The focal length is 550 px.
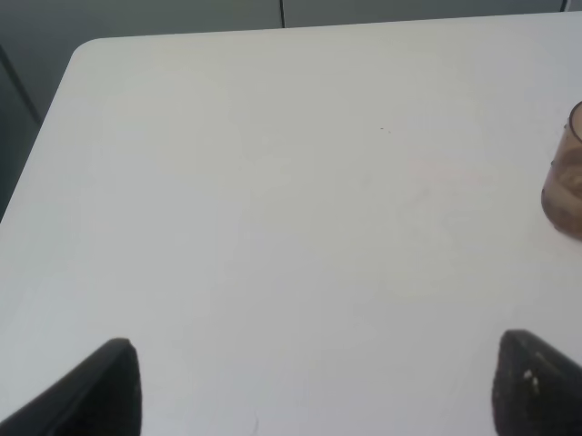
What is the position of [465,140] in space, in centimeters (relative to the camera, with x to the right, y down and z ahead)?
(16.4, -7.0, 52.1)

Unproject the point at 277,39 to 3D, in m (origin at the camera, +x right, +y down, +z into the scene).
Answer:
(-0.014, -0.206, 0.653)

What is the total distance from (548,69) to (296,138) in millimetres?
279

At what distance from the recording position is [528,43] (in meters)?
0.616

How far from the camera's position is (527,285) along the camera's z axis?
1.367ft

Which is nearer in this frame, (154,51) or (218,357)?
(218,357)

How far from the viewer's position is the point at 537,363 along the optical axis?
0.099 metres

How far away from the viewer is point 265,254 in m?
0.448

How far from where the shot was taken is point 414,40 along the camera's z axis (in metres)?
0.632

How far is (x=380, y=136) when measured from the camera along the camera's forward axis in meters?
0.532

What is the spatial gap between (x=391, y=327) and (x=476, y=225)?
12.1cm

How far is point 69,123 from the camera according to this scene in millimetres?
573

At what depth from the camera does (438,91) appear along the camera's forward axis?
0.570 m

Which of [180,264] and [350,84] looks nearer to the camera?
[180,264]

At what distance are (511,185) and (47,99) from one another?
87.6cm

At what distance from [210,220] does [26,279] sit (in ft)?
0.502

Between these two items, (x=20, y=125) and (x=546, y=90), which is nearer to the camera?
(x=546, y=90)
